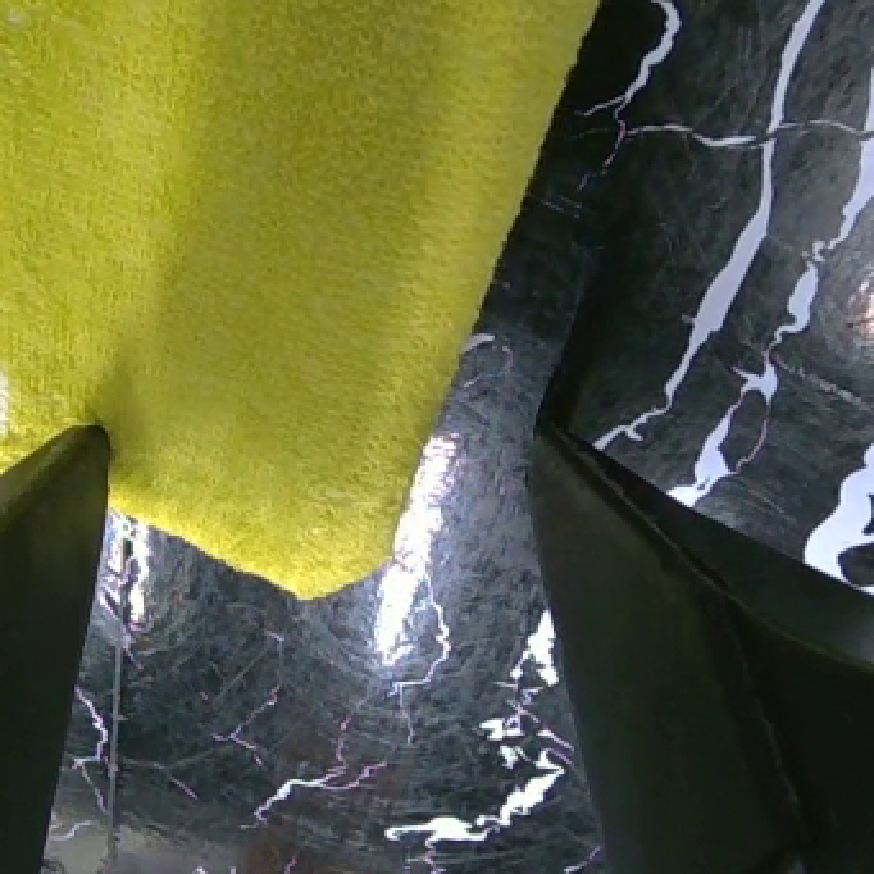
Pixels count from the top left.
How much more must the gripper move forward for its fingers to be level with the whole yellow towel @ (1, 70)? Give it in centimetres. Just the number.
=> 1.6
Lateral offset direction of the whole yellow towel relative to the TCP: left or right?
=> left
